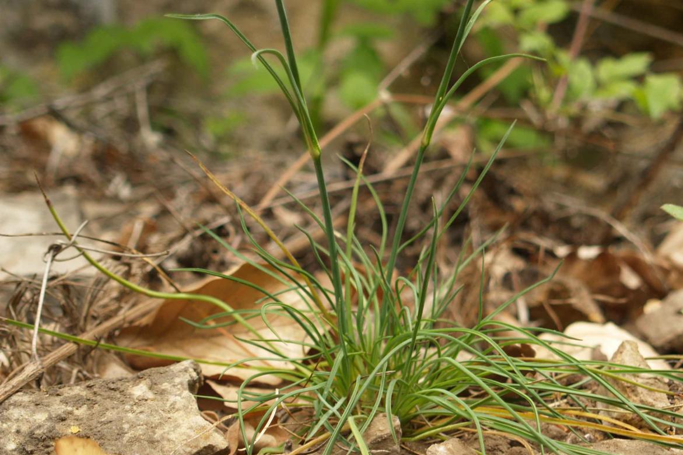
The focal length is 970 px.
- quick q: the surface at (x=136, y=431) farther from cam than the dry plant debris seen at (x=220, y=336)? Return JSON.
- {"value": false}
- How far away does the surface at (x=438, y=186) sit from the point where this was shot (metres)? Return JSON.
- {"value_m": 0.63}
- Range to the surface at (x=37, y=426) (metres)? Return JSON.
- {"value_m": 0.37}
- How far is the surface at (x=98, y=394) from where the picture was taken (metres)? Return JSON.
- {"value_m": 0.39}
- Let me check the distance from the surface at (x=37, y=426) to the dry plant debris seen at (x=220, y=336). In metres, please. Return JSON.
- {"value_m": 0.11}
